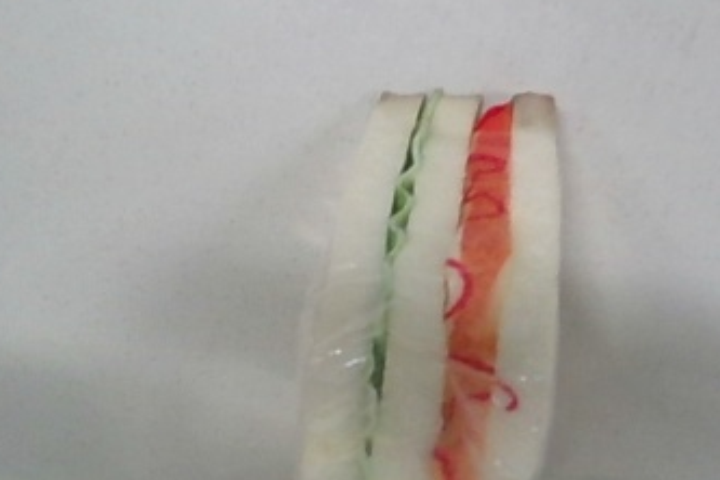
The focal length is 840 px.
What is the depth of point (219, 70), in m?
0.218
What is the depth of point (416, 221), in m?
0.176
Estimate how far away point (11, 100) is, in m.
0.219
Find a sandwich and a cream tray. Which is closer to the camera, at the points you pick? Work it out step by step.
Sandwich: at (427, 401), depth ≈ 15.8 cm
Cream tray: at (37, 204), depth ≈ 22.4 cm
Depths: 15.8 < 22.4
Closer to the camera: sandwich
